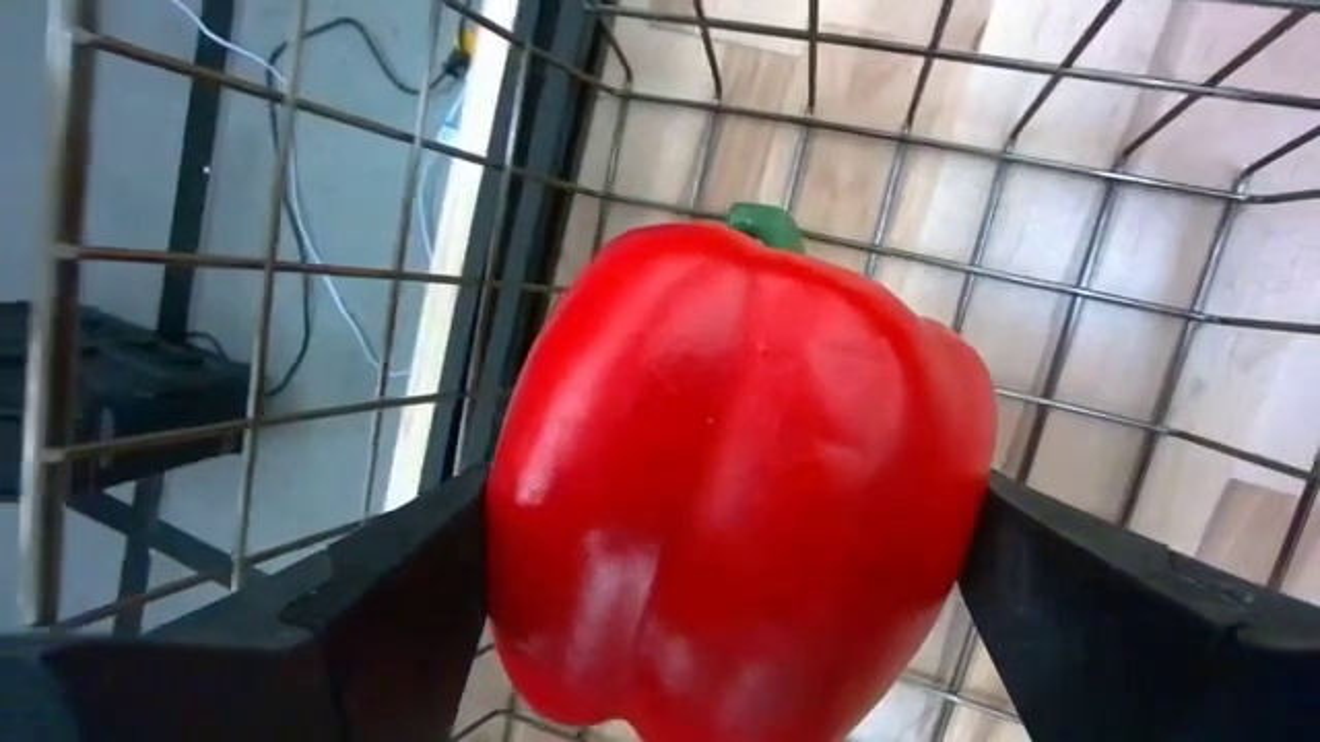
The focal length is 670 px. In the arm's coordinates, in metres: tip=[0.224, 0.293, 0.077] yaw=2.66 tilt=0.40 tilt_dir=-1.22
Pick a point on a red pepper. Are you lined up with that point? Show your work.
Red pepper: pixel (735, 485)
Going straight down, the gripper lands at: (727, 493)
Gap right in the image ≈ 0.007 m
Gap up in the image ≈ 0.008 m
Image right, in the arm's axes = (cos(yaw), sin(yaw)) = (cos(2.66), sin(2.66)) = (-0.886, 0.463)
Image up, in the arm's axes = (-sin(yaw), cos(yaw)) = (-0.463, -0.886)
Move = gap right * image right + gap up * image up = 0.007 * (-0.886, 0.463) + 0.008 * (-0.463, -0.886) = (-0.010, -0.004) m
Goal = tip + move = (0.224, 0.293) + (-0.010, -0.004) = (0.214, 0.289) m
Length of the move = sqrt((-0.010)^2 + (-0.004)^2) = 0.011 m
Lined up (within 0.02 m)? 0.011 < 0.02, so yes
